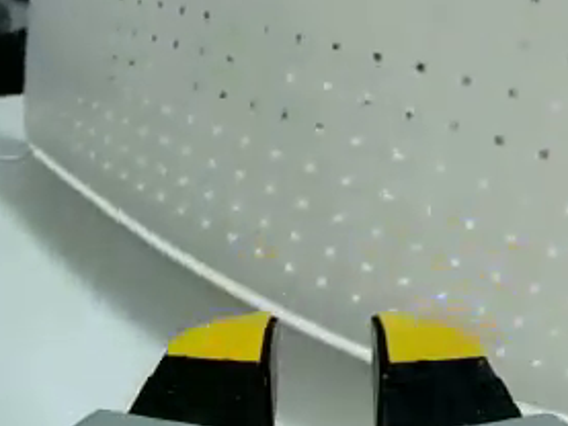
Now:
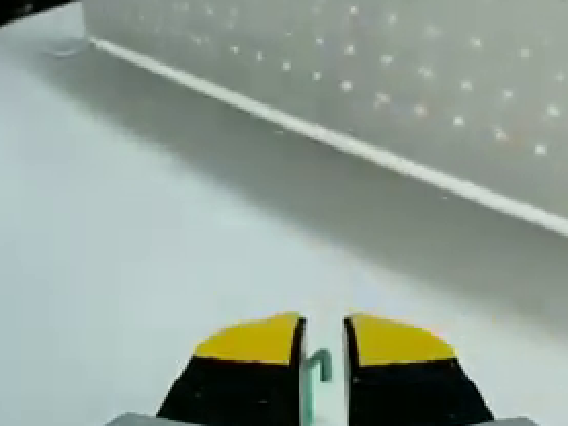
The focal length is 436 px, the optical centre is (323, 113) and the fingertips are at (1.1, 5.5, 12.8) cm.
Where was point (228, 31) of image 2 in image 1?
[163, 162]
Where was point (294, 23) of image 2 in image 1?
[228, 162]
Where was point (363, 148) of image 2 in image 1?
[279, 310]
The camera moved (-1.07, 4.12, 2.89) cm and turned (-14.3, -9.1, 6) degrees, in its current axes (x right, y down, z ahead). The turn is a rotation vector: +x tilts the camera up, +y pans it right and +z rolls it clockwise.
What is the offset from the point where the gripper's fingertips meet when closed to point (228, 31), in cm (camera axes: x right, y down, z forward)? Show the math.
Same point in image 1: (163, 162)
Lens distortion: too large to triangulate
Depth by eye ≈ 32.7 cm
Right of the camera ≈ -7.3 cm
Down from the camera ≈ -6.3 cm
From the fingertips = (right, down, depth) - fingertips = (-7.3, -6.3, 32.7) - (1.1, 5.5, 12.8) = (-8.4, -11.8, 19.9) cm
Would closing now pinch that exact spot? no
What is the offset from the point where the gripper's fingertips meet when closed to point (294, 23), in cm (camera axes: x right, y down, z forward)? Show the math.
Same point in image 1: (228, 162)
Lens distortion: too large to triangulate
Depth by eye ≈ 29.0 cm
Right of the camera = (x - centre x) · depth / focal length = (294 - 323) · 29.0 / 436 = -1.9 cm
Down from the camera = (y - centre y) · depth / focal length = (23 - 113) · 29.0 / 436 = -6.0 cm
From the fingertips = (right, down, depth) - fingertips = (-1.9, -6.0, 29.0) - (1.1, 5.5, 12.8) = (-3.0, -11.5, 16.2) cm
Would closing now pinch that exact spot? no
